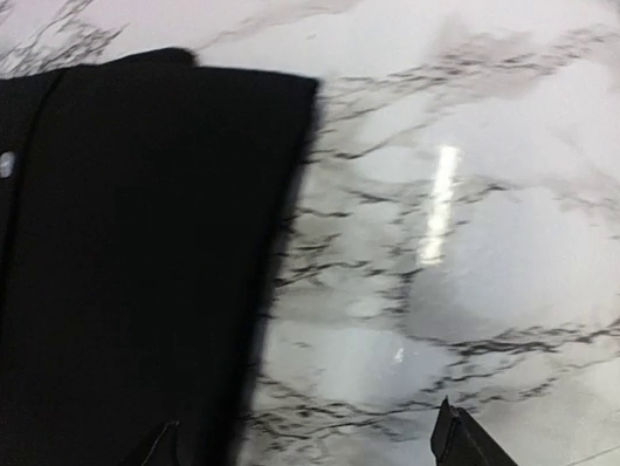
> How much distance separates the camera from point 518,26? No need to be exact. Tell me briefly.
Roughly 5 inches from the viewpoint.
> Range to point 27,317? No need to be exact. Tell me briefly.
Depth: 6 inches.
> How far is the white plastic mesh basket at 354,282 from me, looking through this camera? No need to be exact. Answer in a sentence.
I'd need a view that shows the white plastic mesh basket, and this one doesn't.
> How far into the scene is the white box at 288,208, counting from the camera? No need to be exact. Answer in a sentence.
I'd need a view that shows the white box, and this one doesn't.
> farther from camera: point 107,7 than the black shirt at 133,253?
yes
